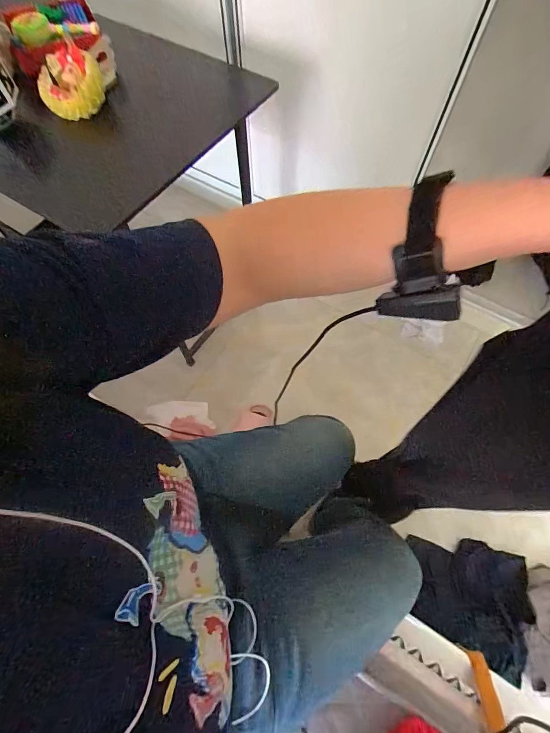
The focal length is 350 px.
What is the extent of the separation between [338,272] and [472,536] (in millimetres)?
1100

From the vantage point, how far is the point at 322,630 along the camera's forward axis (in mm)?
502

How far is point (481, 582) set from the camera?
3.283 feet

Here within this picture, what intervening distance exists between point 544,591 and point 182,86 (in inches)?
63.30

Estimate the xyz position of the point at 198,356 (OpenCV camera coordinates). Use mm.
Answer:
(-271, -35, 1255)

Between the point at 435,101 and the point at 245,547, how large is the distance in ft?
4.303

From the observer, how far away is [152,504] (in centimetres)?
27.3

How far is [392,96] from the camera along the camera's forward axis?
3.455 feet

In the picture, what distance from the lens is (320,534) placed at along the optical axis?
1.977 ft

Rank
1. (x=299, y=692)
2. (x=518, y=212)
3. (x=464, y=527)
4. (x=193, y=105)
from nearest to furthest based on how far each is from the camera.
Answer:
(x=518, y=212)
(x=299, y=692)
(x=193, y=105)
(x=464, y=527)

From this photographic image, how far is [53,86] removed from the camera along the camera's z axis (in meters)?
0.702

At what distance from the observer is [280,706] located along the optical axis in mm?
449

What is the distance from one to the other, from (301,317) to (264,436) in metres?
0.618

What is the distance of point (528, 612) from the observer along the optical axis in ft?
3.112

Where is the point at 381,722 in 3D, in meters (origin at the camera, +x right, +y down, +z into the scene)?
(0.163, 0.543, 0.541)

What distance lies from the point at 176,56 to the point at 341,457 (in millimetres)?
950

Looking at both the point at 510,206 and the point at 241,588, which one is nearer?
the point at 510,206

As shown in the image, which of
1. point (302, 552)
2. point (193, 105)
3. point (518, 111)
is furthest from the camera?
point (518, 111)

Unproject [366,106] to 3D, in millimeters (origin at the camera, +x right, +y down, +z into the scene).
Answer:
(275, -781, 1066)

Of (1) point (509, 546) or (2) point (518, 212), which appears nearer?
(2) point (518, 212)

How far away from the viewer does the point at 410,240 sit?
27.9cm

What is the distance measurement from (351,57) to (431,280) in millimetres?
979

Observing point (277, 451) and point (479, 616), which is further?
point (479, 616)
